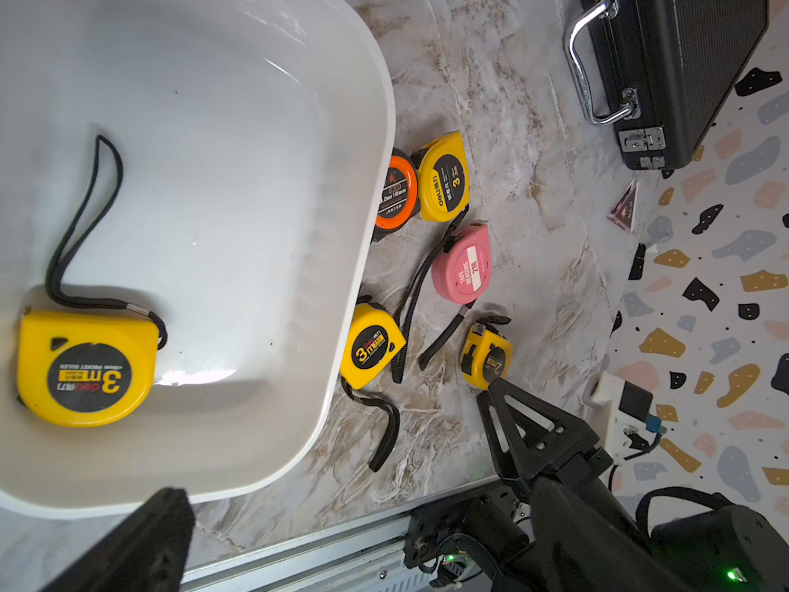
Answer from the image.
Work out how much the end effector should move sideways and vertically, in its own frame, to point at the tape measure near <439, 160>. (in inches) 2.3 inches to the right and 2.2 inches up
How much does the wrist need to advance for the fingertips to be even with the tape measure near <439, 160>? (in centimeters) 21.9 centimeters
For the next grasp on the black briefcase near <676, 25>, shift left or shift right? Right
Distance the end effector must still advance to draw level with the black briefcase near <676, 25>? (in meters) 0.313 meters
